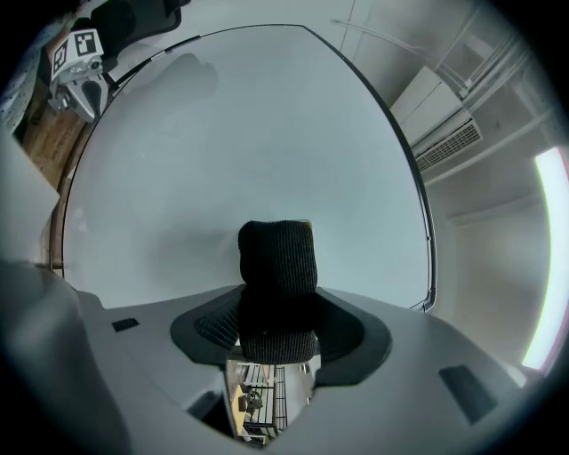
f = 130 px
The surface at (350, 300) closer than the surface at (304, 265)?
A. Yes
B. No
A. Yes
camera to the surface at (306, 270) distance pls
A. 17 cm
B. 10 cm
B. 10 cm
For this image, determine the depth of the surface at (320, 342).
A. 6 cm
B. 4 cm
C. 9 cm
C. 9 cm
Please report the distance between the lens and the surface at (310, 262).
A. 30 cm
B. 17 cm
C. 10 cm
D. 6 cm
C. 10 cm
